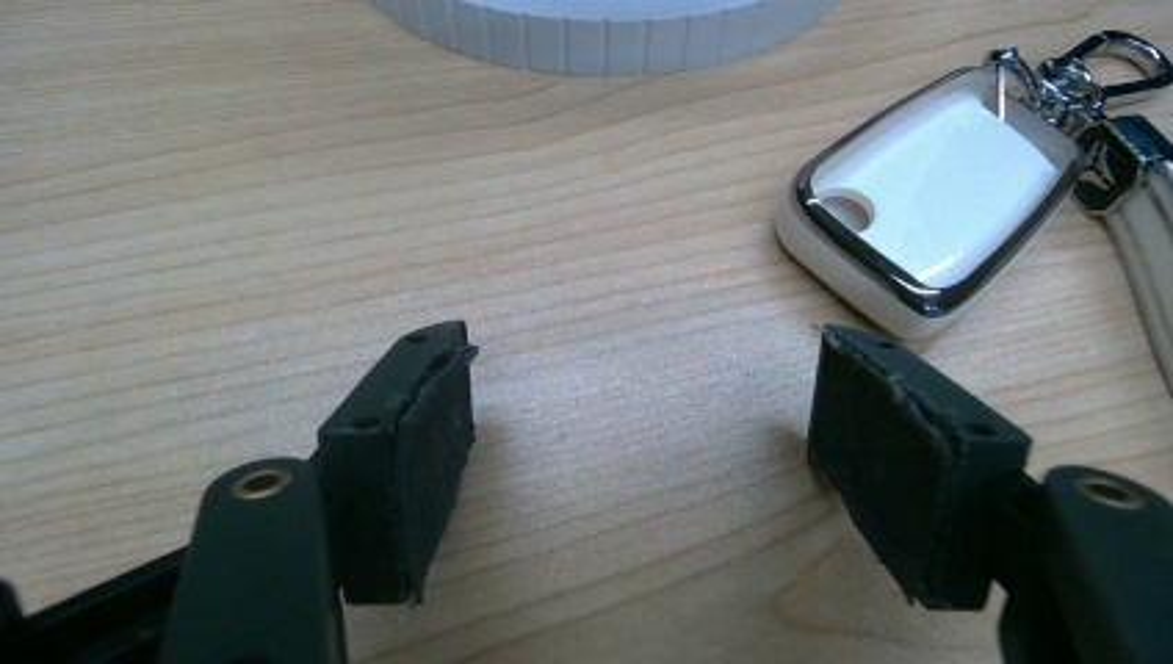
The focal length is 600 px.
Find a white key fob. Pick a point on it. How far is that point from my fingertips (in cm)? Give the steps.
Where the fingertips would meet: at (638, 372), depth ≈ 11.4 cm
White key fob: at (917, 203), depth ≈ 12.0 cm
Ahead = object depth - fingertip depth = 12.0 - 11.4 = 0.6 cm
Right of the fingertips ≈ 5.7 cm
Down from the fingertips ≈ -3.3 cm
Total distance = √(ahead² + right² + down²) = √(0.6² + 5.7² + (-3.3)²) = 6.6 cm
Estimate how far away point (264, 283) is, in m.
0.123
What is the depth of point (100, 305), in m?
0.120
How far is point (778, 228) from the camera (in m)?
0.124
